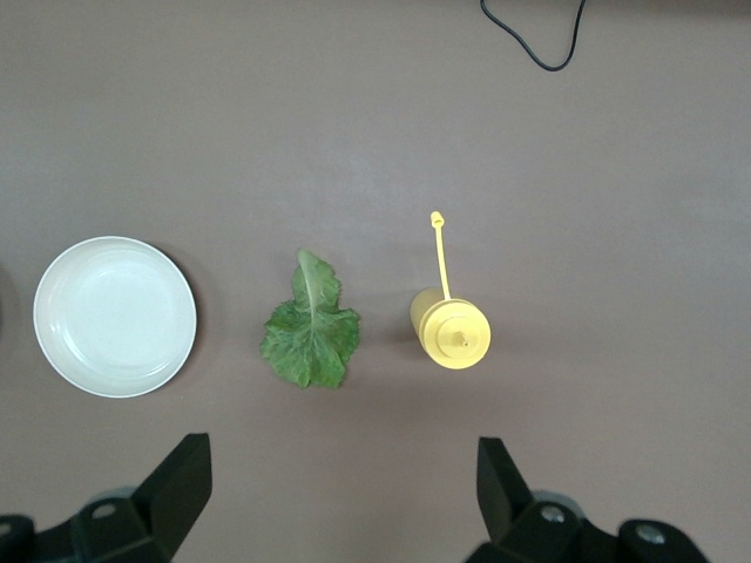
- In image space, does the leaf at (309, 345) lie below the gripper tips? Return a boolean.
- False
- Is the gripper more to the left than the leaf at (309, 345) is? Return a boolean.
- False
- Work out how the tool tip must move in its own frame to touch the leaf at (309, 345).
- Left 7.1 centimetres / down 6.2 centimetres / forward 39.2 centimetres
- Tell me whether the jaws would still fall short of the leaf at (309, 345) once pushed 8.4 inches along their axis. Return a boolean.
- True
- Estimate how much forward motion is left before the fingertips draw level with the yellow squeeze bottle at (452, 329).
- 24.1 centimetres
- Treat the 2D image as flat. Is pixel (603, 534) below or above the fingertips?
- Below
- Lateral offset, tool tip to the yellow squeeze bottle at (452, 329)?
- Right 7.9 centimetres
